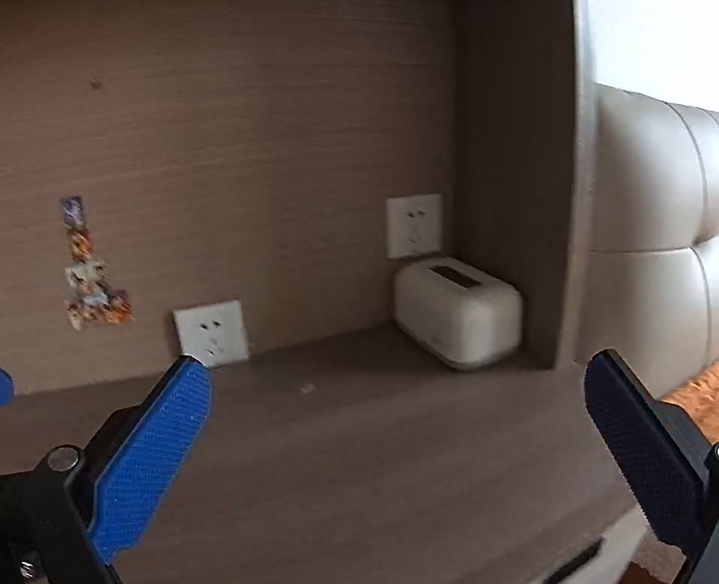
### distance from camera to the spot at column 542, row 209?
50.2 cm

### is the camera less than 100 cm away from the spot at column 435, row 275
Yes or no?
yes

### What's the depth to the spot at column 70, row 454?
7.4 cm

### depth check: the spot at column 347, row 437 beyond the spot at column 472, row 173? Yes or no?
no

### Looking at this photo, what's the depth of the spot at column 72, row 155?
43.8 cm

